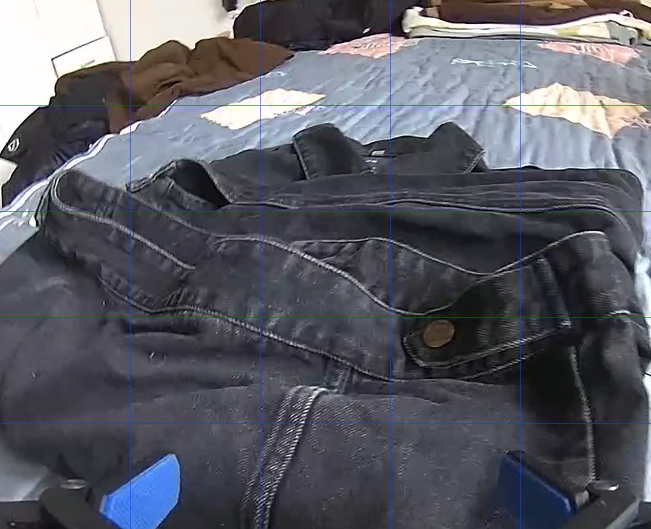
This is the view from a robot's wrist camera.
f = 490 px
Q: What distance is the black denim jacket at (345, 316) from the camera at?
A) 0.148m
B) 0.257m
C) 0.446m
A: B
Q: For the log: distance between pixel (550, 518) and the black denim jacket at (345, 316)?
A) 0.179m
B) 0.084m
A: A
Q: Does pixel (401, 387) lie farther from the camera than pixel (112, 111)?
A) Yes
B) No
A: B
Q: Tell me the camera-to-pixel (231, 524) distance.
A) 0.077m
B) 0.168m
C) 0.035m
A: B
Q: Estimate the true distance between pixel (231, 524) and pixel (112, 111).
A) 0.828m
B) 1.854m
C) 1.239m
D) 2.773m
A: C
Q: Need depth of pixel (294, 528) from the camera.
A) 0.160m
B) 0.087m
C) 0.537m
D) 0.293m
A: A
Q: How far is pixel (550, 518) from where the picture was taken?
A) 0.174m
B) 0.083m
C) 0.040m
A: B
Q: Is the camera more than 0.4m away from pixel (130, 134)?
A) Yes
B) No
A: A
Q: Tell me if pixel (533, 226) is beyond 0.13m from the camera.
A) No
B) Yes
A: B
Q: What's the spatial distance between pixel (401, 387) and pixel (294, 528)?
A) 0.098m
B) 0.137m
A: A
